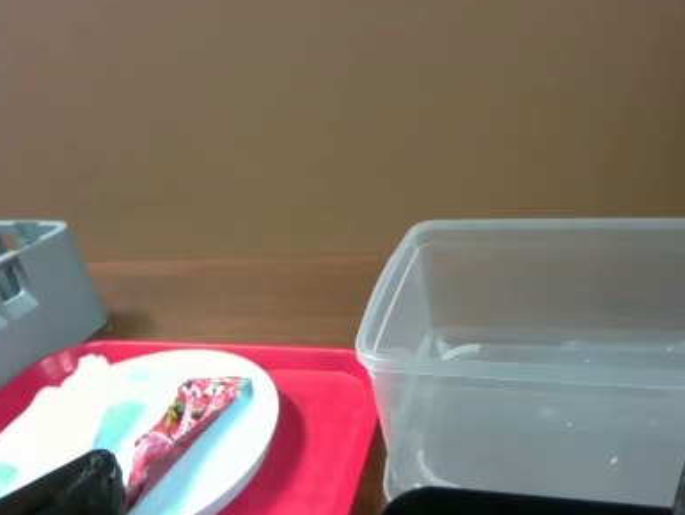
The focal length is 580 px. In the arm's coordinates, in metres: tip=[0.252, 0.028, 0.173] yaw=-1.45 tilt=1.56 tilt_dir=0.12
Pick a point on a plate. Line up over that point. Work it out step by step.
Plate: pixel (210, 475)
Where the gripper would land: below the picture
Error right in the picture ~ -0.128 m
Error up in the picture ~ 0.187 m
Picture right, in the arm's axes = (cos(yaw), sin(yaw)) = (cos(-1.45), sin(-1.45)) = (0.121, -0.993)
Picture up, in the arm's axes = (-sin(yaw), cos(yaw)) = (0.993, 0.121)
Move = error right * picture right + error up * picture up = -0.128 * (0.121, -0.993) + 0.187 * (0.993, 0.121) = (0.170, 0.150) m
Goal = tip + move = (0.252, 0.028) + (0.170, 0.150) = (0.422, 0.178) m
Length of the move = sqrt(0.170**2 + 0.150**2) = 0.227 m
Already lined up (within 0.02 m)? 0.227 >= 0.02, so no
